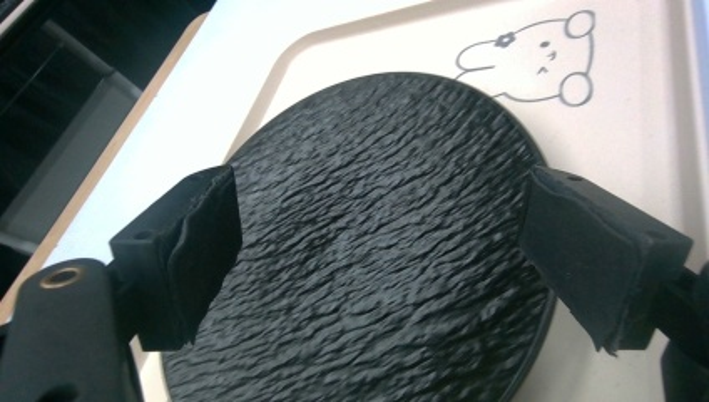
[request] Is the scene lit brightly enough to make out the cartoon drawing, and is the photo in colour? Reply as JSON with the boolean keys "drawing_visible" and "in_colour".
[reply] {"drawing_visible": true, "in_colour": true}
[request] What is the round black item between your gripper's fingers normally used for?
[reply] Serving food
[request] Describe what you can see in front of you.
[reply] A round black plate with a rippled, stone-like texture lies on a pale tray that has a simple line drawing of a cartoon animal on it. My two dark gripper fingers reach in from the left and right sides. The tray rests on a light surface, with a dark area beyond its edge at the upper left.
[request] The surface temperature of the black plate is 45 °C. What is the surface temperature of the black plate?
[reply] The black plate's surface temperature is 45 °C.
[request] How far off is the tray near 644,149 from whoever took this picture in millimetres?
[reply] 147
